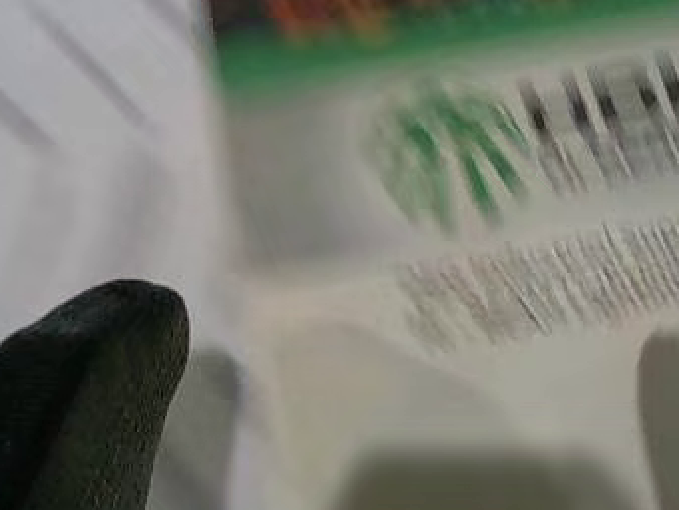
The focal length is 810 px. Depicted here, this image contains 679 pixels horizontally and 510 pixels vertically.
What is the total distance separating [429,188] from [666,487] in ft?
0.18

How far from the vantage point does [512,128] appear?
12.4 cm

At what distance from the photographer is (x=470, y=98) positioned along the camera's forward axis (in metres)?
0.12

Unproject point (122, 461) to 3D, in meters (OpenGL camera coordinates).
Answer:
(-0.022, -0.021, -0.084)

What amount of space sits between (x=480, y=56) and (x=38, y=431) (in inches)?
3.49

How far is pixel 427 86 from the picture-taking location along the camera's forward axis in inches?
4.98

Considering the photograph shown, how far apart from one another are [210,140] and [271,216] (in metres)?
0.02

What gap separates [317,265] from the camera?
12.2cm

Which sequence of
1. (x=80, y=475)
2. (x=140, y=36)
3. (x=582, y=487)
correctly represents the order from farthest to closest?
(x=140, y=36)
(x=582, y=487)
(x=80, y=475)

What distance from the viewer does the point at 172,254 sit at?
4.97 inches

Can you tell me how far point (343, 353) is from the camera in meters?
0.12

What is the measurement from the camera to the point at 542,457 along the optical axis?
112mm

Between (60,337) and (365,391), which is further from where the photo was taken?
(365,391)

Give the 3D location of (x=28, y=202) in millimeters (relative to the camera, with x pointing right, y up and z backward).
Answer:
(-50, 9, -133)

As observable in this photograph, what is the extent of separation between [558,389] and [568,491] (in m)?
0.01

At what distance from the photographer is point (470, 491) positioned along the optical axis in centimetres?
11.3

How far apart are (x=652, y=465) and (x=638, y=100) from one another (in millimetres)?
55

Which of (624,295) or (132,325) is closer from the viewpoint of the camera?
(132,325)

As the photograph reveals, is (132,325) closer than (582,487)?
Yes

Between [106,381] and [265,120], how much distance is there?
0.200 ft

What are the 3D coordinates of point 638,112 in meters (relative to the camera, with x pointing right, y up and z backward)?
(0.046, 0.022, -0.122)

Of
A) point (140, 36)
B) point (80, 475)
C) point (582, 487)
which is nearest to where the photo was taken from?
point (80, 475)

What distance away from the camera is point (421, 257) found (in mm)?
121
